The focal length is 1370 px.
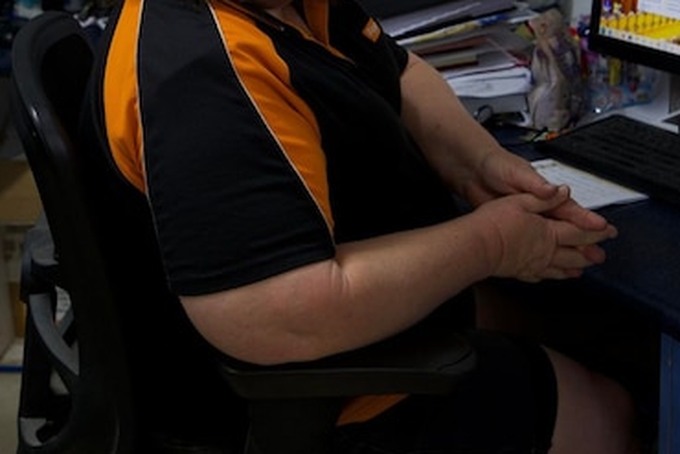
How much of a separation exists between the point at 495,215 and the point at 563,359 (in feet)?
0.78

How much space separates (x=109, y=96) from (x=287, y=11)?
1.21 ft

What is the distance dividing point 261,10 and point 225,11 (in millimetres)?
105

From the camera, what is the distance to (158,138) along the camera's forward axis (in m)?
1.36

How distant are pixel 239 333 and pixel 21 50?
0.39 metres

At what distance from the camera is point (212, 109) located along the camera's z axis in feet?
4.46

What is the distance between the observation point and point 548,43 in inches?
86.2

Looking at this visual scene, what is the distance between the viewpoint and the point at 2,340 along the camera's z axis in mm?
3037

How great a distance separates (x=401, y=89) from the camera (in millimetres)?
1926

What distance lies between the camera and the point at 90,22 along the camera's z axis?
2.73 metres

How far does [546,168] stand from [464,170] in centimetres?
16

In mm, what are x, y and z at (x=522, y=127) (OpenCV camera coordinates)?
(288, -157, 2177)

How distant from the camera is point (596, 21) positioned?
2149 millimetres

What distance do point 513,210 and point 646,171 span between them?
1.29 feet

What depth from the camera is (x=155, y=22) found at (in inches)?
56.8

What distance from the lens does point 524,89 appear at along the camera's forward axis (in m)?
2.20

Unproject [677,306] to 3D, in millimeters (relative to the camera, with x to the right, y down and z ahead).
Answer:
(369, 85, 1539)

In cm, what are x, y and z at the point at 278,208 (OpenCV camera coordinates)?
(-6, -2, 136)
